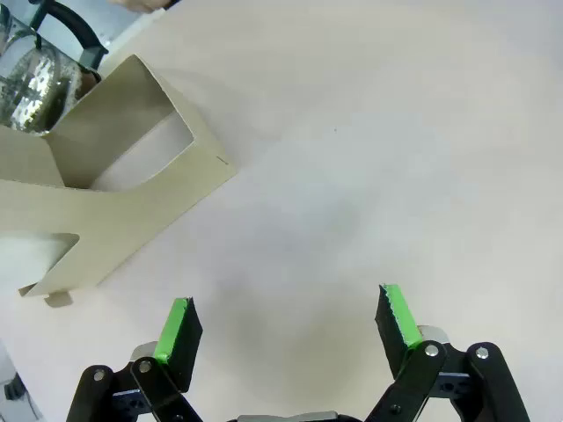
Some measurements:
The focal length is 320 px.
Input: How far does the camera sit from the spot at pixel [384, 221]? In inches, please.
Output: 9.0 in
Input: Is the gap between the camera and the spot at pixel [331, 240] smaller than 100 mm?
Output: Nope
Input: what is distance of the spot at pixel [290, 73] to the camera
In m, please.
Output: 0.247 m
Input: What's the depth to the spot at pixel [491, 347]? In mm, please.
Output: 82 mm
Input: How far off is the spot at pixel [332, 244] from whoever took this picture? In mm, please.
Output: 233 mm
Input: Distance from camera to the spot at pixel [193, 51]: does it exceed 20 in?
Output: Nope
